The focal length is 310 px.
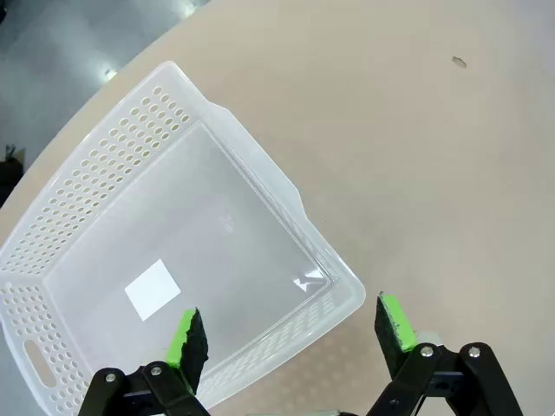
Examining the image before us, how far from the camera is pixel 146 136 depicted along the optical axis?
0.24 metres

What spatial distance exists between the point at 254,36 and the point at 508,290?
33.1cm

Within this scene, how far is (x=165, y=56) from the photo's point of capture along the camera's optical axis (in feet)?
0.95

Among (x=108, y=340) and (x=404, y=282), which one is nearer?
(x=404, y=282)

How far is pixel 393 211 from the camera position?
0.772ft

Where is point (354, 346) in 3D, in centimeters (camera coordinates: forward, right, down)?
(22.5, 6.0, 10.5)

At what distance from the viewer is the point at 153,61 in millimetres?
291

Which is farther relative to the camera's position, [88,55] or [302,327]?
[88,55]

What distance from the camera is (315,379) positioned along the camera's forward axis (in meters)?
0.23

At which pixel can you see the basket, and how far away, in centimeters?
(96,165), 23.0 centimeters

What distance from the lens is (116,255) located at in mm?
268

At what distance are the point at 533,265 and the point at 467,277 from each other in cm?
7.2

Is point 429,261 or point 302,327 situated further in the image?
point 429,261

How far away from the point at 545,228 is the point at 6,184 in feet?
6.56

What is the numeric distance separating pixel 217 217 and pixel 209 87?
0.12m

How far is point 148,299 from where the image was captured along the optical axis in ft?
0.84

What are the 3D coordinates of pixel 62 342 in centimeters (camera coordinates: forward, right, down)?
(25.4, -22.5, 13.7)

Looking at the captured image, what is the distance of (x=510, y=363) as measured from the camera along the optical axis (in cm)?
19.8
